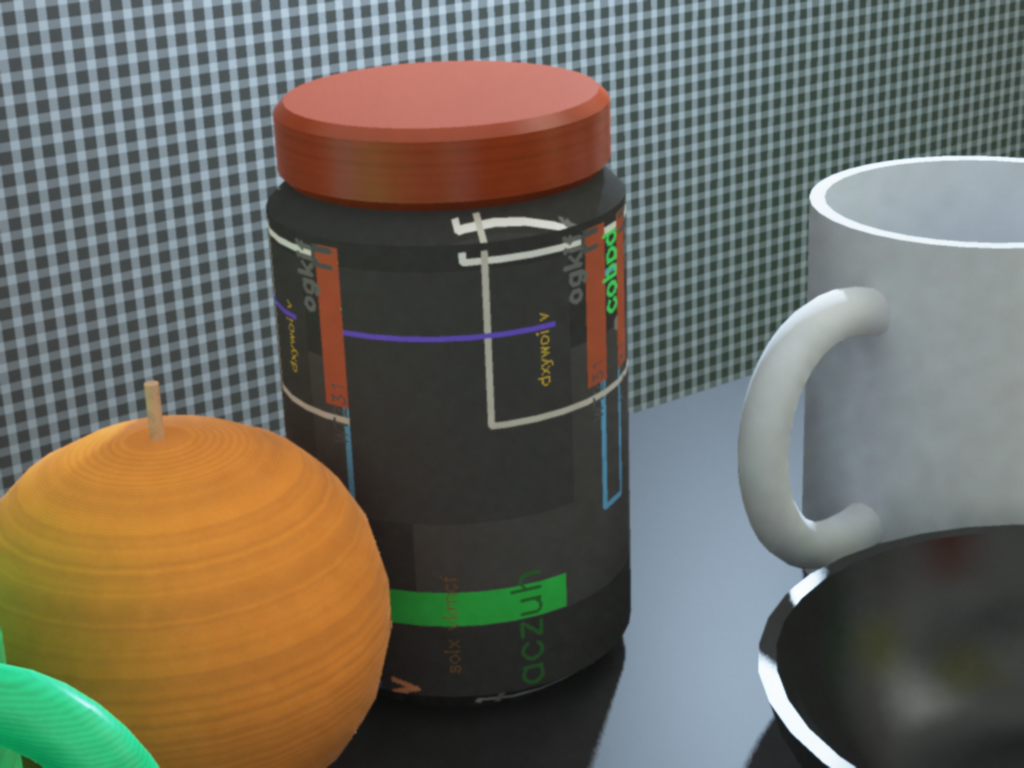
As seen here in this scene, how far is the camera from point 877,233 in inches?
14.17

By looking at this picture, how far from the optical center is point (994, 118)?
3.383ft

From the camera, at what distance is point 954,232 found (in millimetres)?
418

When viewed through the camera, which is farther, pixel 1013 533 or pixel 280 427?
pixel 280 427

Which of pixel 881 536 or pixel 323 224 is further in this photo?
pixel 881 536

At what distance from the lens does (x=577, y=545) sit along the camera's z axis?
1.150 ft

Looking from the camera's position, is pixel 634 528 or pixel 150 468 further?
pixel 634 528

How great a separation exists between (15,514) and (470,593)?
0.287 ft

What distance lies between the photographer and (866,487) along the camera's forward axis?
1.244 ft

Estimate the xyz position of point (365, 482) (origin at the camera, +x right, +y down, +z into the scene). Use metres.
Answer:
(-0.028, 0.019, 0.341)

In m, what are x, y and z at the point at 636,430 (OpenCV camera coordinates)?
(0.034, 0.013, 0.490)

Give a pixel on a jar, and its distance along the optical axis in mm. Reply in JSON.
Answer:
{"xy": [464, 358], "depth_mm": 327}

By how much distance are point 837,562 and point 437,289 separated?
0.093 metres

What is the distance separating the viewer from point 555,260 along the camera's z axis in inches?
12.89

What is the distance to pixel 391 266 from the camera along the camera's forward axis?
322mm

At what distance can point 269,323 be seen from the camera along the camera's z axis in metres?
0.779

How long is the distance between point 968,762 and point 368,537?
0.116 metres

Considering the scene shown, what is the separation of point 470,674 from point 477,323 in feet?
0.236
